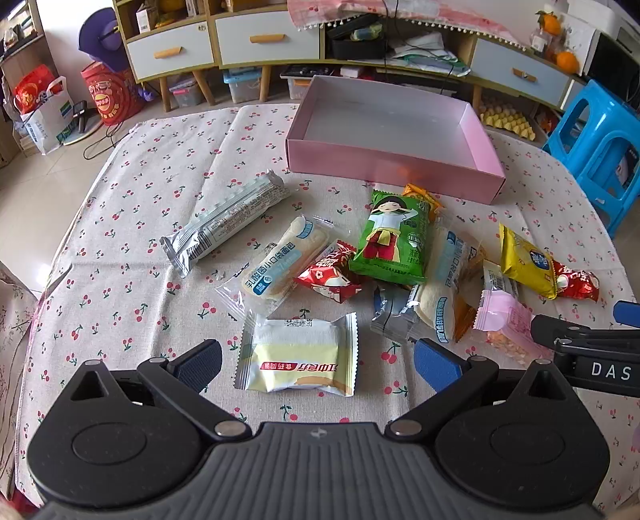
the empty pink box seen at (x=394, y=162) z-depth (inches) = 12
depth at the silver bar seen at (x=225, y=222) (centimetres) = 26
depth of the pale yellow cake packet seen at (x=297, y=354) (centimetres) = 21
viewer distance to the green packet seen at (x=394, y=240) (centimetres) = 20
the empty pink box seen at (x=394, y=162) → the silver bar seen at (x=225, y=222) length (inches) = 7
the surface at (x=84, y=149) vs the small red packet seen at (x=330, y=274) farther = surface at (x=84, y=149)
